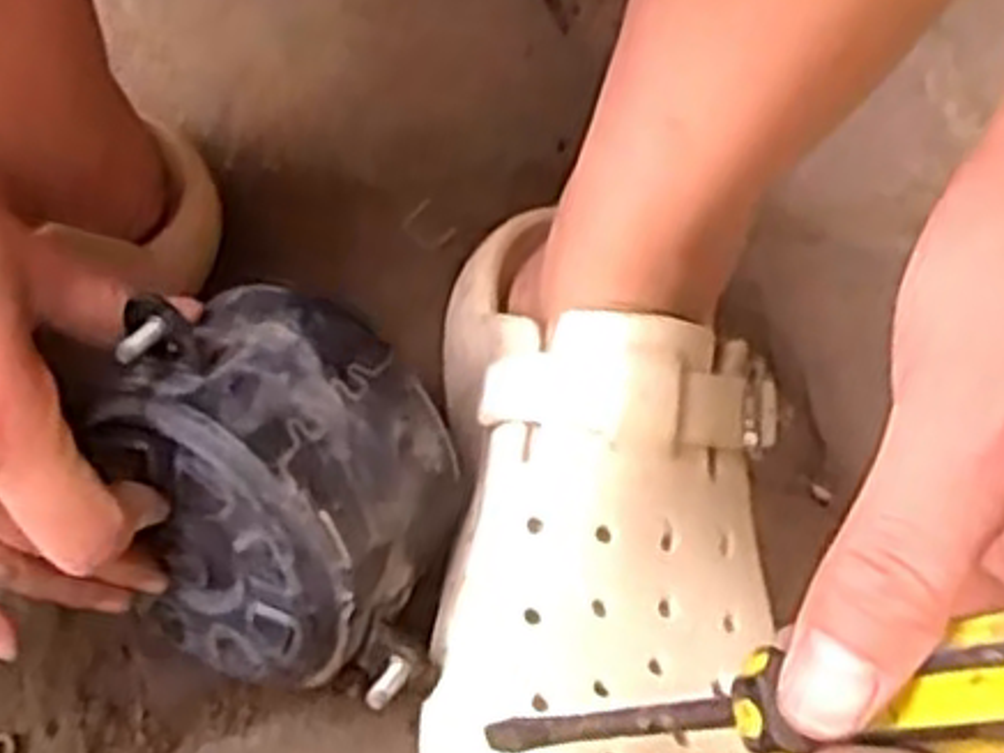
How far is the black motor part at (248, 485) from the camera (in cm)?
40.8
